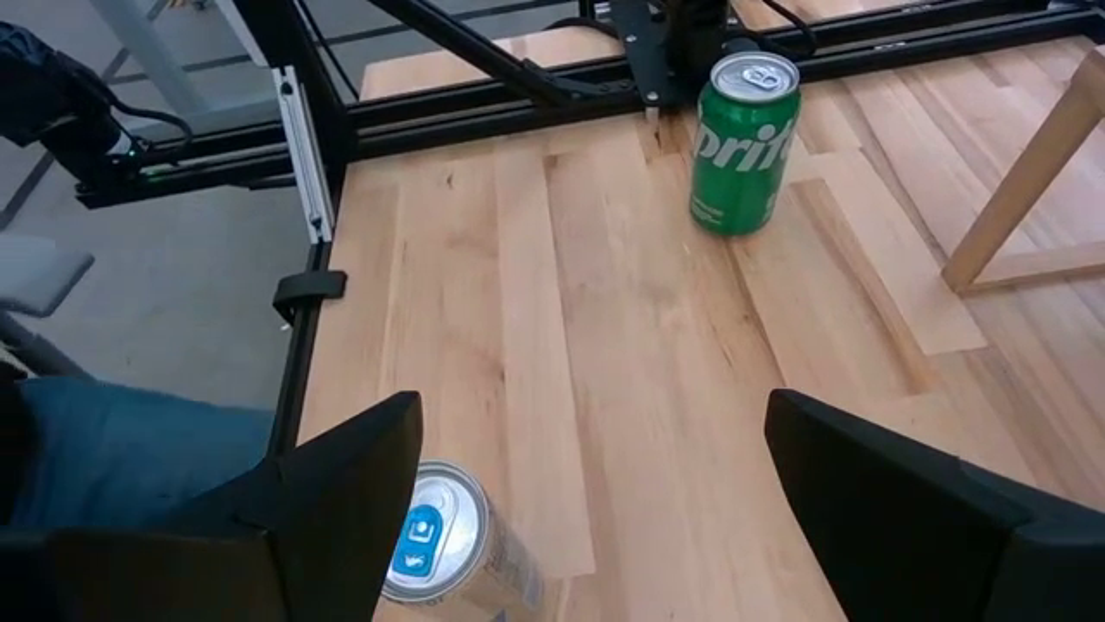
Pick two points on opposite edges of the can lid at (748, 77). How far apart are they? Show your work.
Real span ≈ 5.3 cm
Endpoints: (712, 77), (798, 77)
Apparent span = 798 − 712 = 86 px
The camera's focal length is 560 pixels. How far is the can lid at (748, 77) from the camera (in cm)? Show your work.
Distance = focal length × real span / apparent span = 560 × 5.3 / 86 = 34.5 cm
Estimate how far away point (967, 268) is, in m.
0.37
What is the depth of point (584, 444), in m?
0.36
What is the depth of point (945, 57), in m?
0.54
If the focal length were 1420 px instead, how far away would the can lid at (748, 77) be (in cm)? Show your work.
Distance = focal length × real span / apparent span = 1420 × 5.3 / 86 = 87.5 cm
